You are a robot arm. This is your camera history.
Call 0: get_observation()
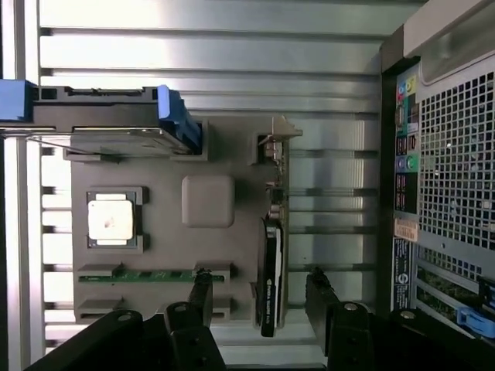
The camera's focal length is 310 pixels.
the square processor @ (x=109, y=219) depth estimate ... 28.9 centimetres
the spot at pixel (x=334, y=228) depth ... 31.8 centimetres
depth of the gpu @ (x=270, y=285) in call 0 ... 23.6 centimetres
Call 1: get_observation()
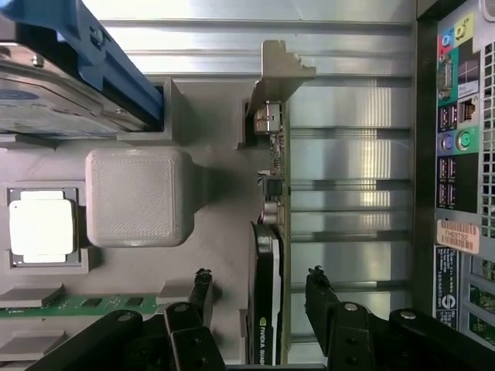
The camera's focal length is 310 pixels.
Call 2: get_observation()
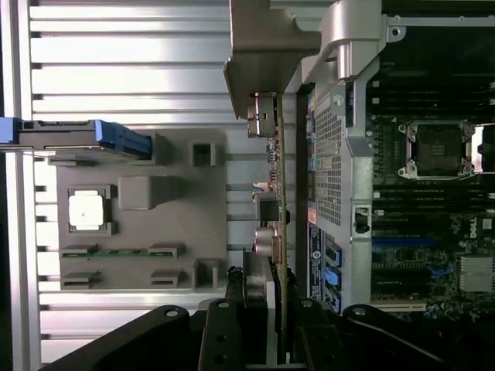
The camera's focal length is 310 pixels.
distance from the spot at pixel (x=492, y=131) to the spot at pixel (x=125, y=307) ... 52.8 centimetres
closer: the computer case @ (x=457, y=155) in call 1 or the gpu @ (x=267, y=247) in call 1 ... The gpu
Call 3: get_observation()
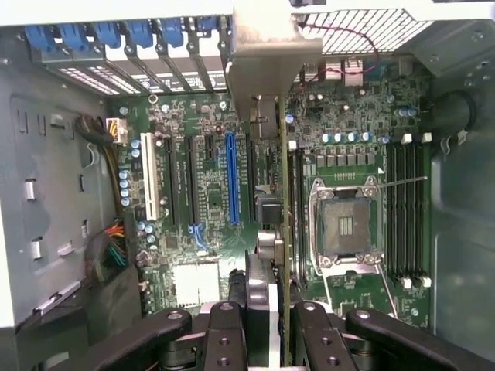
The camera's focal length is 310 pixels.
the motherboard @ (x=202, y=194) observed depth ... 31.3 centimetres
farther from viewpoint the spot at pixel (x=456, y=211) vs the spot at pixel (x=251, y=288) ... The spot at pixel (x=456, y=211)
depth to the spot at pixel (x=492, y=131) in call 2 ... 38.2 centimetres
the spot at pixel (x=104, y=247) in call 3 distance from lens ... 25.8 centimetres
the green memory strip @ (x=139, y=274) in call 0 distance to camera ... 29.4 centimetres
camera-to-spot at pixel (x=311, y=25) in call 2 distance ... 39.2 centimetres
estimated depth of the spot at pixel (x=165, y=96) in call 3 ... 30.5 centimetres
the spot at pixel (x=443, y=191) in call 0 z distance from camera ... 23.1 centimetres
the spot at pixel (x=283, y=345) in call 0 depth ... 31.8 centimetres
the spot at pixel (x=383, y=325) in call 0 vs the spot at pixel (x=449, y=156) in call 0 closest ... The spot at pixel (x=383, y=325) in call 0
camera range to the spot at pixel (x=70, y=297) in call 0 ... 31.3 centimetres
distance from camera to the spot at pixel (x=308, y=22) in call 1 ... 22.8 centimetres
